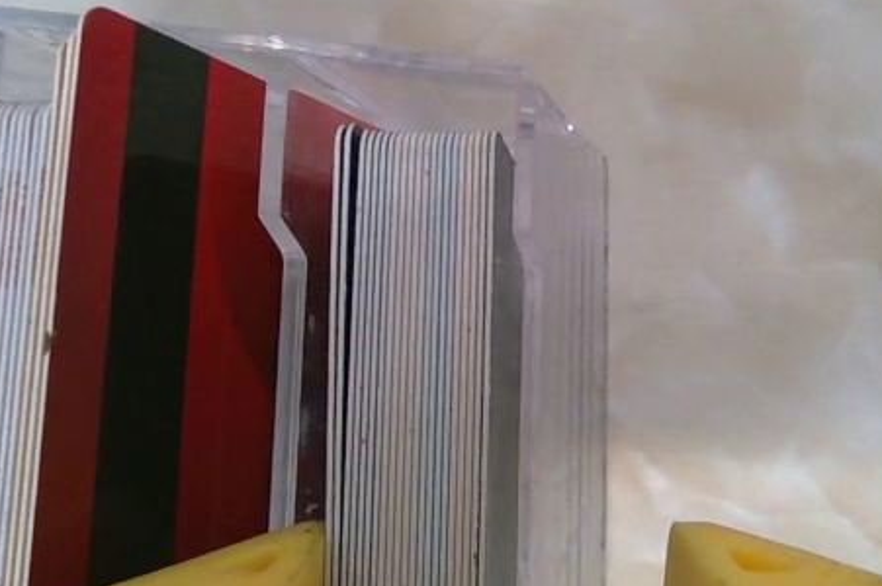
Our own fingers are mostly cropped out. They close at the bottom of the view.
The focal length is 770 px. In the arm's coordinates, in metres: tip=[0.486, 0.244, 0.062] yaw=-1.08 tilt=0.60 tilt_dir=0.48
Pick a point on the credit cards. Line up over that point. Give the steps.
Credit cards: at (151, 321)
Spot straight below the gripper: (508, 560)
Error right in the image ≈ -0.040 m
Error up in the image ≈ 0.028 m
Image right, in the arm's axes = (cos(yaw), sin(yaw)) = (cos(-1.08), sin(-1.08)) = (0.471, -0.882)
Image up, in the arm's axes = (-sin(yaw), cos(yaw)) = (0.882, 0.471)
Move = error right × image right + error up × image up = -0.040 × (0.471, -0.882) + 0.028 × (0.882, 0.471) = (0.006, 0.048) m
New position = tip + move = (0.486, 0.244) + (0.006, 0.048) = (0.492, 0.292) m
Distance to move = √(0.006² + 0.048²) = 0.048 m
Lined up already (within 0.02 m)? 0.048 ≥ 0.02, so no
